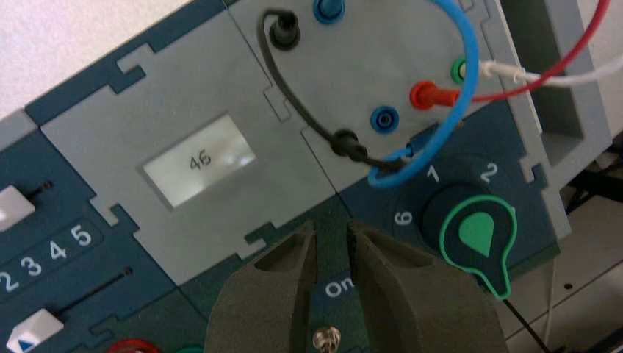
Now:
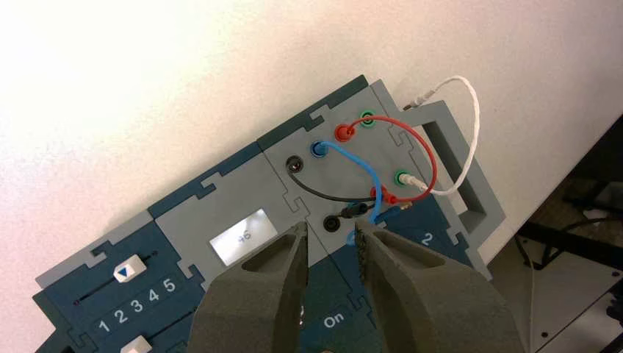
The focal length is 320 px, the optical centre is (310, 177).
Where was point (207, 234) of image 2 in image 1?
[137, 155]
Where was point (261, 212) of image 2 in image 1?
[226, 120]
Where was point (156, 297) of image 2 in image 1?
[61, 253]
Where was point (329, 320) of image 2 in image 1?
[333, 286]
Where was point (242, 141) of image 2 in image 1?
hidden
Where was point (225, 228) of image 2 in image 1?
[166, 146]
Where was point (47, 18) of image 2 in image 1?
out of view
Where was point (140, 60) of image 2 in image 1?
out of view
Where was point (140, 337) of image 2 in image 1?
[42, 312]
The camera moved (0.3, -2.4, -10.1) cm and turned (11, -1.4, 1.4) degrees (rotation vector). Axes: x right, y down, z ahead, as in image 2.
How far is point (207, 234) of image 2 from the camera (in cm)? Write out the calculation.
Same point in image 1: (137, 155)
Lens distortion: small
With the camera's turn undone = (137, 155) rotated by (-11, 1.4, -1.4) degrees = (146, 221)
Parallax in x = 146 − 207 = -61 px
Pixels from centre = 146 − 310 = -164 px
Depth = (focal length × move right − pixels from centre × move ahead) / parallax = (320 × 0.3 − (-164) × (-10.1)) / (-61) = (96 − 1656.4) / (-61) = -1560.4 / (-61) = 25.6 cm
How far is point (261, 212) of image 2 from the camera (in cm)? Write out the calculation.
Same point in image 1: (226, 120)
Lens distortion: small
With the camera's turn undone = (226, 120) rotated by (-11, 1.4, -1.4) degrees = (235, 184)
Parallax in y = 184 − 212 = -28 px
Pixels from centre = 184 − 177 = 7 px
Depth = (focal length × move down − pixels from centre × move ahead) / parallax = (320 × (-2.4) − 7 × (-10.1)) / (-28) = (-768 − (-70.7)) / (-28) = -697.3 / (-28) = 24.9 cm
